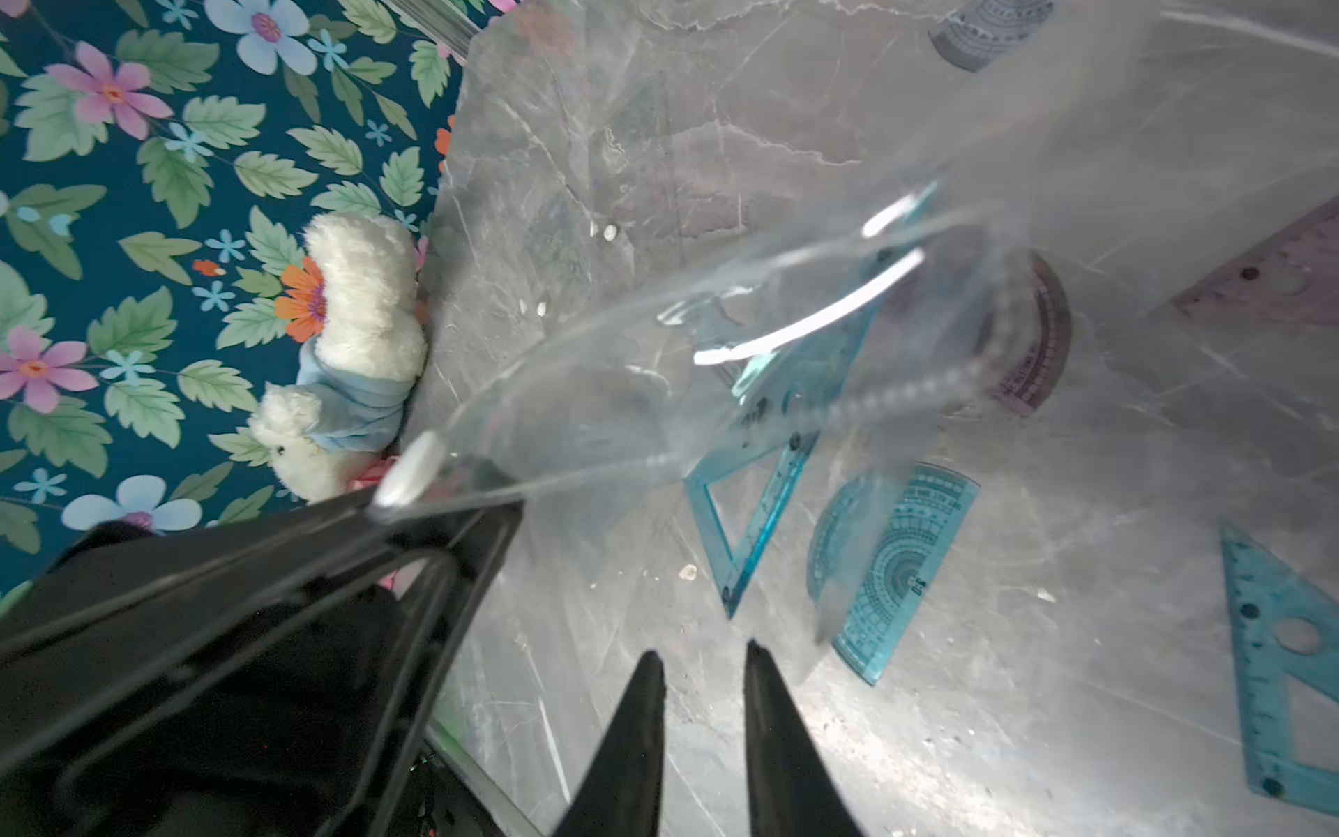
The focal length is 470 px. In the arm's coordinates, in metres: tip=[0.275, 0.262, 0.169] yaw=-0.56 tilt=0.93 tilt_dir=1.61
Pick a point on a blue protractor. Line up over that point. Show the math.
Blue protractor: at (895, 572)
Where the gripper would land: (899, 603)
Offset right in the image ≈ -0.001 m
Offset up in the image ≈ 0.013 m
Image right, in the arm's axes = (cos(yaw), sin(yaw)) = (cos(-0.56), sin(-0.56)) = (0.847, -0.531)
Image up, in the arm's axes = (-sin(yaw), cos(yaw)) = (0.531, 0.847)
Move = offset right × image right + offset up × image up = -0.001 × (0.847, -0.531) + 0.013 × (0.531, 0.847) = (0.006, 0.012) m
Target = tip + move = (0.275, 0.262) + (0.006, 0.012) = (0.281, 0.274) m
Distance to move = √(0.006² + 0.012²) = 0.013 m
Lined up already (within 0.02 m)? 0.013 < 0.02, so yes
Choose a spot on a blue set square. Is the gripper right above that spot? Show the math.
Blue set square: at (777, 508)
Where the gripper would land: (899, 603)
Offset right in the image ≈ -0.055 m
Offset up in the image ≈ 0.041 m
Image right, in the arm's axes = (cos(yaw), sin(yaw)) = (cos(-0.56), sin(-0.56)) = (0.847, -0.531)
Image up, in the arm's axes = (-sin(yaw), cos(yaw)) = (0.531, 0.847)
Move = offset right × image right + offset up × image up = -0.055 × (0.847, -0.531) + 0.041 × (0.531, 0.847) = (-0.025, 0.064) m
Target = tip + move = (0.275, 0.262) + (-0.025, 0.064) = (0.250, 0.326) m
Distance to move = √((-0.025)² + 0.064²) = 0.069 m
Lined up (within 0.02 m)? 0.069 ≥ 0.02, so no
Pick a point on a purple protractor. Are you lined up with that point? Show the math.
Purple protractor: at (1036, 349)
Where the gripper would land: (899, 603)
Offset right in the image ≈ 0.066 m
Offset up in the image ≈ 0.099 m
Image right, in the arm's axes = (cos(yaw), sin(yaw)) = (cos(-0.56), sin(-0.56)) = (0.847, -0.531)
Image up, in the arm's axes = (-sin(yaw), cos(yaw)) = (0.531, 0.847)
Move = offset right × image right + offset up × image up = 0.066 × (0.847, -0.531) + 0.099 × (0.531, 0.847) = (0.108, 0.049) m
Target = tip + move = (0.275, 0.262) + (0.108, 0.049) = (0.383, 0.311) m
Distance to move = √(0.108² + 0.049²) = 0.119 m
Lined up (within 0.02 m)? 0.119 ≥ 0.02, so no
